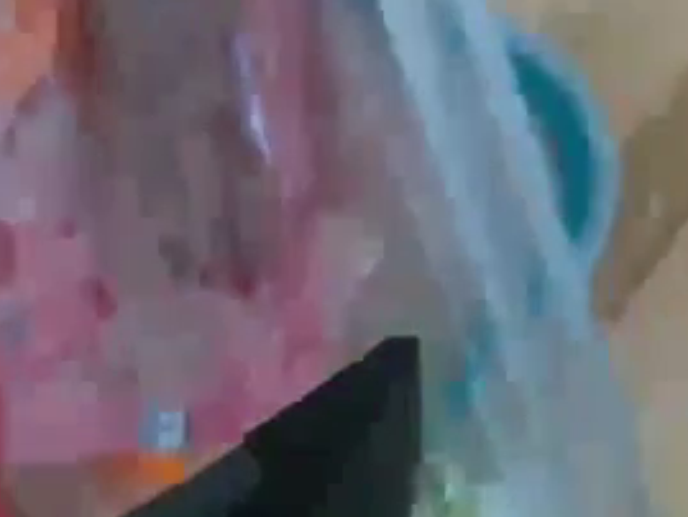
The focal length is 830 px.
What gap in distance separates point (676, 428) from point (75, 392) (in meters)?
0.114

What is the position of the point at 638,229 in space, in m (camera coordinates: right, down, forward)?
(0.054, -0.005, 0.146)

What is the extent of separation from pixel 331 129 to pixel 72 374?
2.66 inches

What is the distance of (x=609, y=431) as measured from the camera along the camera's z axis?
0.151 metres

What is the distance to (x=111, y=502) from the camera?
17.2cm

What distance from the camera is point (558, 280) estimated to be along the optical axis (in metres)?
0.144

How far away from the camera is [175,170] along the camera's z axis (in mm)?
155

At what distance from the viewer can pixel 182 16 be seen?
0.150 metres

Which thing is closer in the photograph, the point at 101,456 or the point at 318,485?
the point at 318,485

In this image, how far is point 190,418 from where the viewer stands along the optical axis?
16.5 centimetres

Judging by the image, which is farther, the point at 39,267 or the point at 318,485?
the point at 39,267

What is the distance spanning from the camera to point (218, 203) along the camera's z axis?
0.507ft

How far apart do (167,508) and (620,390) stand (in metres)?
0.106

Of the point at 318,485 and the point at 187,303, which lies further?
the point at 187,303

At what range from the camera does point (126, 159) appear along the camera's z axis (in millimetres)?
157

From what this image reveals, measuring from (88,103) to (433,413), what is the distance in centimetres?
8.3

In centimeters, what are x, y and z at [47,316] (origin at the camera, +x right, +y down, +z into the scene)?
(-5.3, 1.0, 16.5)

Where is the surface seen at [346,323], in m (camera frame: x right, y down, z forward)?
(0.001, 0.012, 0.154)

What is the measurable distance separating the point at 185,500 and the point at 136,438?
10.5 cm

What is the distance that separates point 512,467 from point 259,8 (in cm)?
9.5

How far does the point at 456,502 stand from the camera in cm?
15.8
